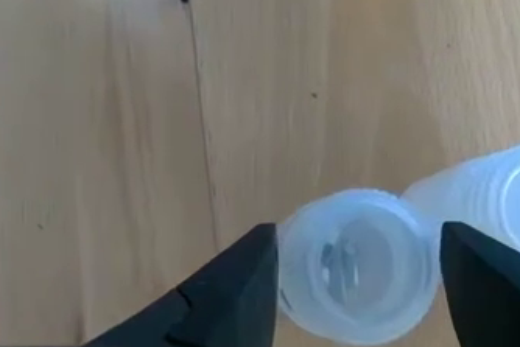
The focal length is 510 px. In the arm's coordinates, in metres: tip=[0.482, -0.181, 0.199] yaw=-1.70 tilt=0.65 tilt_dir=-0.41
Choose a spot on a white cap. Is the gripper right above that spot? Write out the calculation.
White cap: pixel (360, 273)
Spot straight below the gripper: (365, 243)
Offset right in the image ≈ -0.001 m
Offset up in the image ≈ -0.006 m
Image right, in the arm's axes = (cos(yaw), sin(yaw)) = (cos(-1.70), sin(-1.70)) = (-0.129, -0.992)
Image up, in the arm's axes = (-sin(yaw), cos(yaw)) = (0.992, -0.129)
Move = offset right * image right + offset up * image up = -0.001 * (-0.129, -0.992) + (-0.006) * (0.992, -0.129) = (-0.006, 0.002) m
Goal = tip + move = (0.482, -0.181) + (-0.006, 0.002) = (0.476, -0.179) m
Length of the move = sqrt((-0.006)^2 + 0.002^2) = 0.006 m
Lined up (within 0.02 m)? 0.006 < 0.02, so yes
